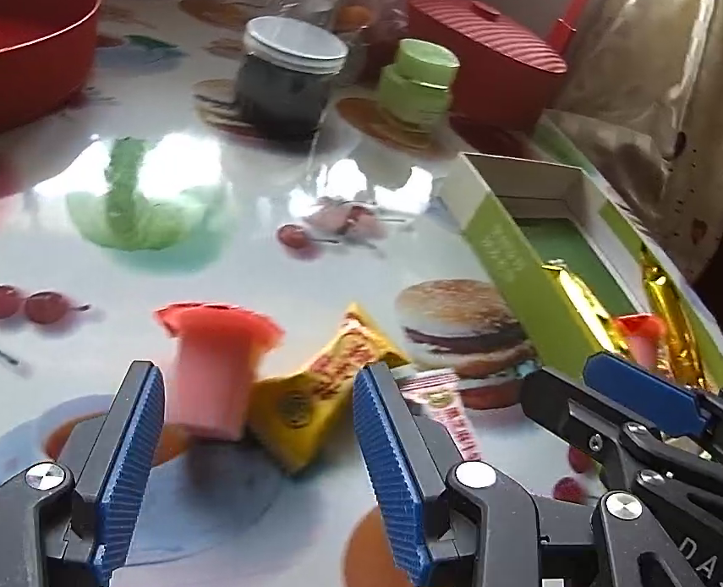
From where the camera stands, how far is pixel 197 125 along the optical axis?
0.310 metres

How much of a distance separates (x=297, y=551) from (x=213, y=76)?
33.4 centimetres

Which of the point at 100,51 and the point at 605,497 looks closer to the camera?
the point at 605,497

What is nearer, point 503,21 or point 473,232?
point 473,232

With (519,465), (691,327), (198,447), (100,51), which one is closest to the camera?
(198,447)

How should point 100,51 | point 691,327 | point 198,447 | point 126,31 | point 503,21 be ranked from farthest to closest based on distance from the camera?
point 503,21 > point 126,31 > point 100,51 > point 691,327 > point 198,447

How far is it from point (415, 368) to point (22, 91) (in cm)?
26.3

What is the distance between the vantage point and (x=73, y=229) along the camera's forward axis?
0.723 ft

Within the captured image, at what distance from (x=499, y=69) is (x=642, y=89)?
1.584ft

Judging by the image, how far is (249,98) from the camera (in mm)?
326

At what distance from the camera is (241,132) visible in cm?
32.3

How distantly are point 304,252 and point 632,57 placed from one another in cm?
75.7

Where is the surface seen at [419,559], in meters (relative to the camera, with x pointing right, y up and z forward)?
(0.011, -0.041, 0.073)

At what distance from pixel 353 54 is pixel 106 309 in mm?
317

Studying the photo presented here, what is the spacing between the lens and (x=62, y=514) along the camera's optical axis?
6.8cm

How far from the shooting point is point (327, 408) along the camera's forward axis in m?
0.199

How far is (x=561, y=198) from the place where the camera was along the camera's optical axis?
42.2 cm

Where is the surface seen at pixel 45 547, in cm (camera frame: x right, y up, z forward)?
(-4.4, -3.9, 5.9)

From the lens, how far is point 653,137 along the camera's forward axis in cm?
71.7

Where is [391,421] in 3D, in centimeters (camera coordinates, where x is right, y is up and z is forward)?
(0.6, -2.5, 10.2)

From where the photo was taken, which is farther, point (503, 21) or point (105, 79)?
point (503, 21)

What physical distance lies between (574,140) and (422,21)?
39.1 cm

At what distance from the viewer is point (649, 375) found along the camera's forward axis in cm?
18.8
